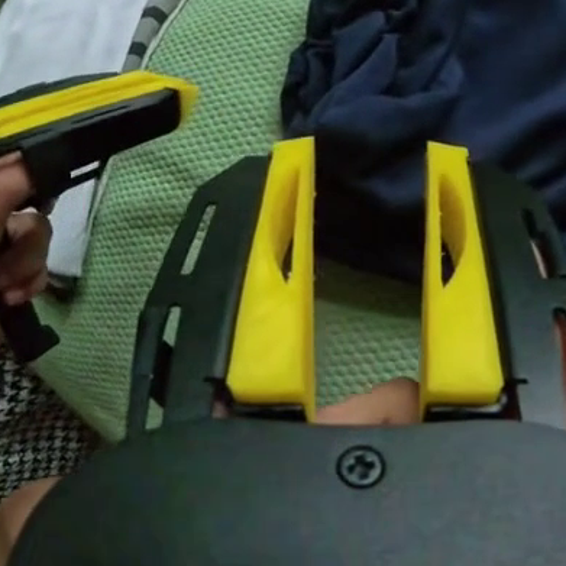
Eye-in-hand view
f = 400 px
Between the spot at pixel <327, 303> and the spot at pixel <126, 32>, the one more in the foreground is the spot at pixel <327, 303>.
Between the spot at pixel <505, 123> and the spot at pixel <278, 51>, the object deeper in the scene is the spot at pixel <278, 51>.
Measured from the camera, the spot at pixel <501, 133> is 18.5 cm away.
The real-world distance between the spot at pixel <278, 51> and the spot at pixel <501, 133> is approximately 17.5 cm.
